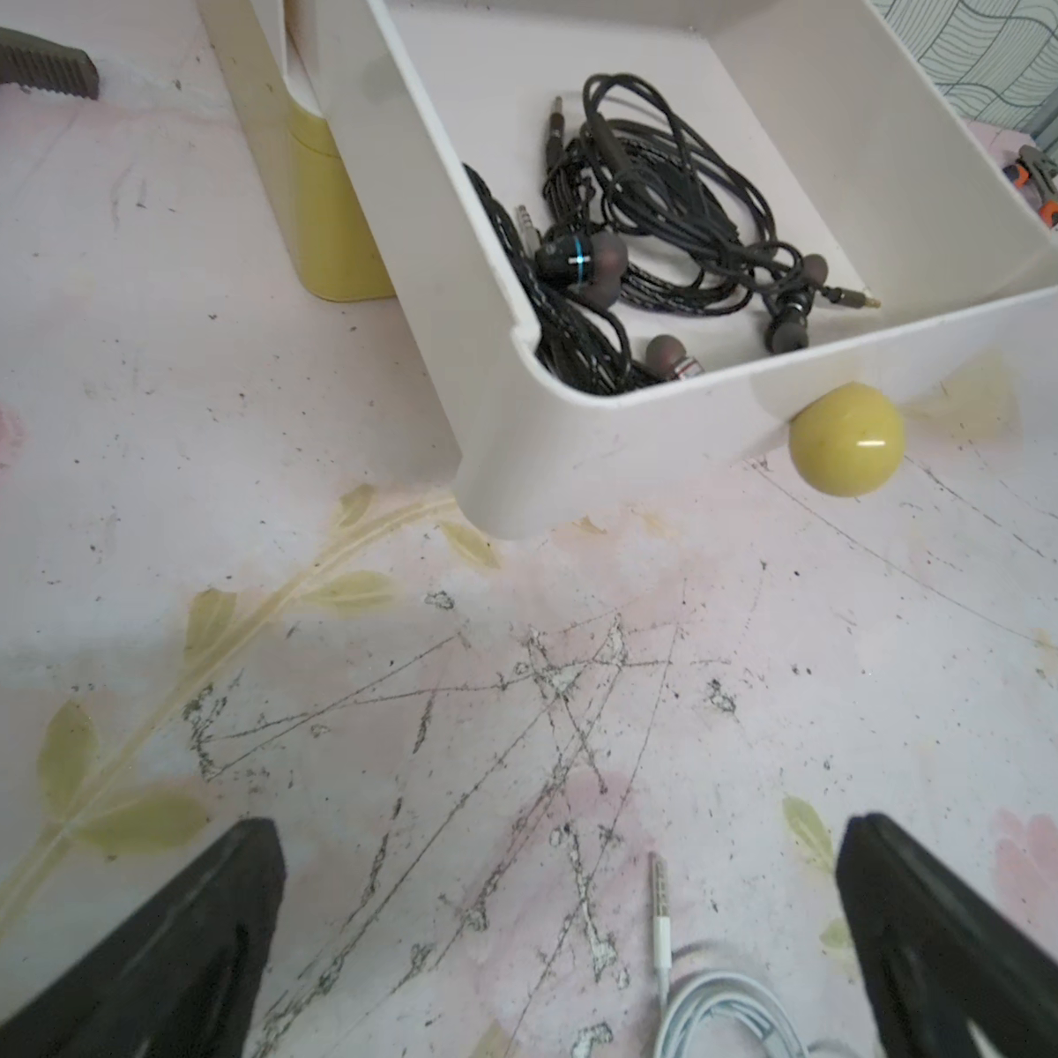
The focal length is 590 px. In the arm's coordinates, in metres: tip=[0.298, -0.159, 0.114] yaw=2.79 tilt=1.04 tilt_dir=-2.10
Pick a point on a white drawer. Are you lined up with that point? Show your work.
White drawer: at (798, 82)
Going straight down, the gripper lands at: (465, 875)
Error right in the image ≈ 0.096 m
Error up in the image ≈ 0.260 m
Image right, in the arm's axes = (cos(yaw), sin(yaw)) = (cos(2.79), sin(2.79)) = (-0.939, 0.344)
Image up, in the arm's axes = (-sin(yaw), cos(yaw)) = (-0.344, -0.939)
Move = error right * image right + error up * image up = 0.096 * (-0.939, 0.344) + 0.260 * (-0.344, -0.939) = (-0.180, -0.211) m
Goal = tip + move = (0.298, -0.159) + (-0.180, -0.211) = (0.118, -0.370) m
Distance to move = sqrt((-0.180)^2 + (-0.211)^2) = 0.277 m
Lined up (within 0.02 m)? 0.277 >= 0.02, so no
